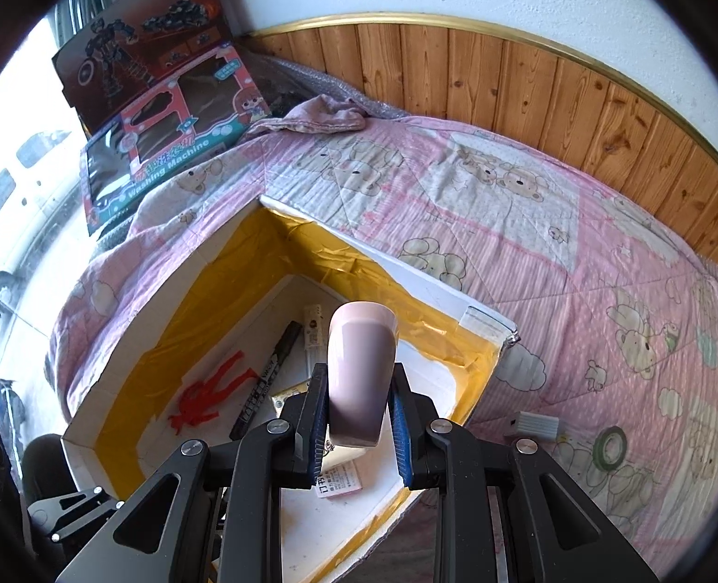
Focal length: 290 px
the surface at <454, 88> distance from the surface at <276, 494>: 57.3 cm
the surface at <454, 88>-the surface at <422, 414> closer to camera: the surface at <422, 414>
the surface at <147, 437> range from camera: 21.9 cm
